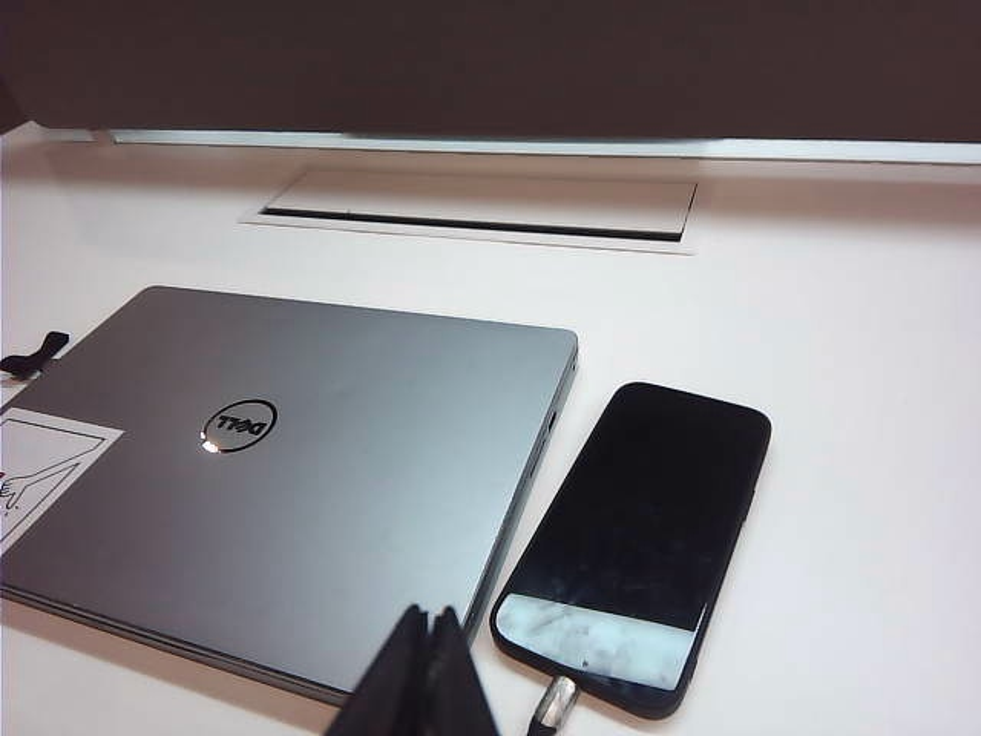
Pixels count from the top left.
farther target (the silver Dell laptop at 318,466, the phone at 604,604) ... the silver Dell laptop
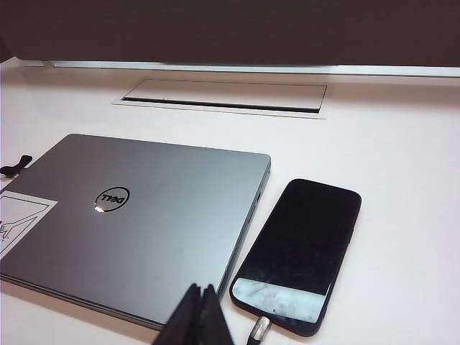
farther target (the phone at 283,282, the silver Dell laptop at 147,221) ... the silver Dell laptop
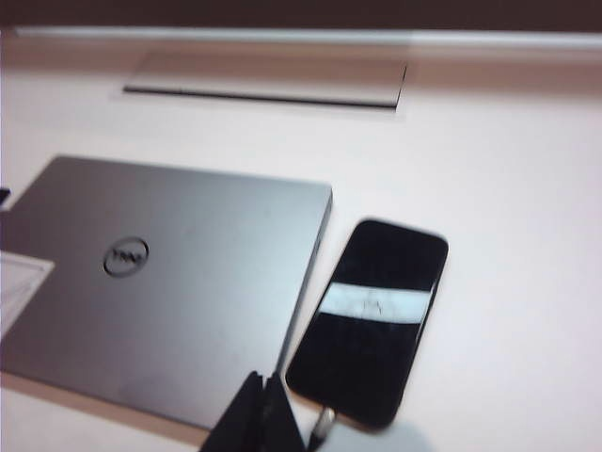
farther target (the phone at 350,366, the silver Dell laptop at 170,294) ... the silver Dell laptop
